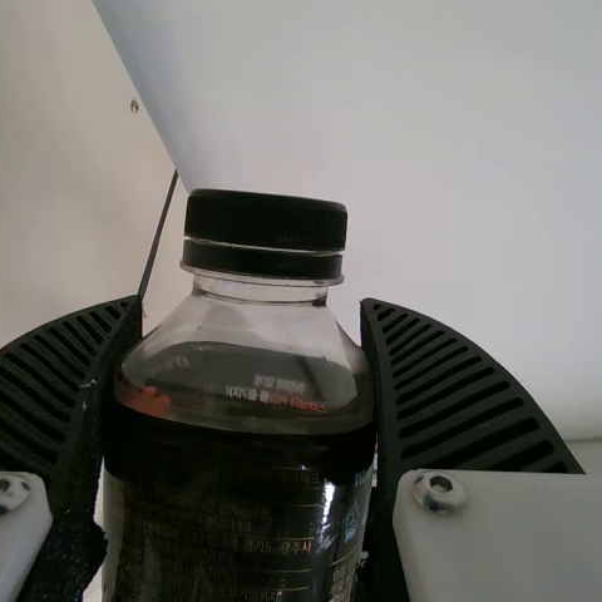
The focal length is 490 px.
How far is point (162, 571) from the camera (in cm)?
9.2
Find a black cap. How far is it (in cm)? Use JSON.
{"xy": [242, 232], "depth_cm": 10.1}
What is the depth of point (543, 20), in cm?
44.1
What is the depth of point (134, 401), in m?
0.094
